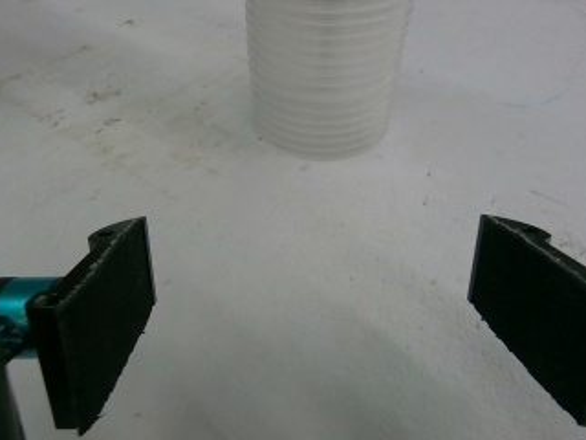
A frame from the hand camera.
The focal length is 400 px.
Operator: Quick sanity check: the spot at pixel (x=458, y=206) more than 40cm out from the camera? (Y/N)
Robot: N
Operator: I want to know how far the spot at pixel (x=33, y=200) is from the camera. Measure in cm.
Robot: ~16.7cm
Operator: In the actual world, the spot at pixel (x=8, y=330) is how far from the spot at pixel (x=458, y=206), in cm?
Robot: ~16.2cm
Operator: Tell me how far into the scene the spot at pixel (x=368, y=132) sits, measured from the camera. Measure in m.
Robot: ~0.191m
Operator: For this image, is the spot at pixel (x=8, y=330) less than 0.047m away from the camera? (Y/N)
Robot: N
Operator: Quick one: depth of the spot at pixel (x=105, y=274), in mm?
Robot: ~74mm
